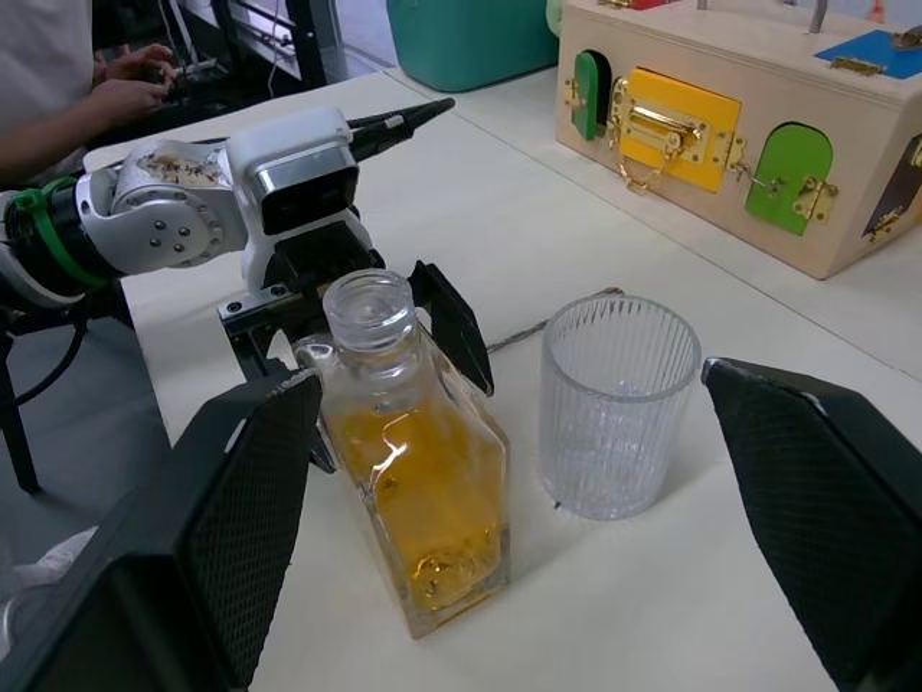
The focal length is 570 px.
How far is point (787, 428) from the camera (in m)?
0.078
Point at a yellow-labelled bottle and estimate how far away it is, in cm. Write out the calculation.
Pixel: (421, 450)
Edge pixels: (347, 471), (486, 412)
Size in pixels = √((486 − 347)² + (471 − 412)²) = 151 px
True size ≈ 5.2 cm
Depth = focal length × true size ÷ size in pixels = 570 × 5.2 ÷ 151 = 19.6 cm
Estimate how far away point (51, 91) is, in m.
0.882
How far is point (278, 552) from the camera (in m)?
0.080
